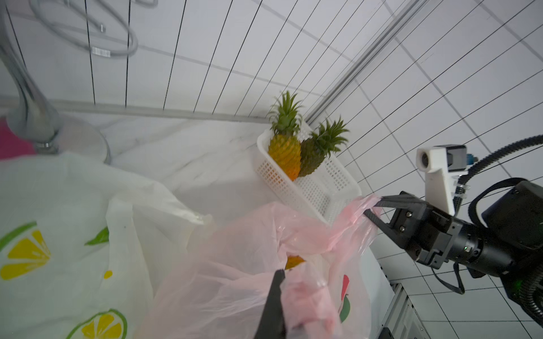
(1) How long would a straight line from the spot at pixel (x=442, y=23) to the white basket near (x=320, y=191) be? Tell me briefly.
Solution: approx 22.9 inches
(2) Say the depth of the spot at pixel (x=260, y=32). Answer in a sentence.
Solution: The depth is 18.2 inches.
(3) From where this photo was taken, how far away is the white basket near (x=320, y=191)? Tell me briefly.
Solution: Somewhere near 26.8 inches.
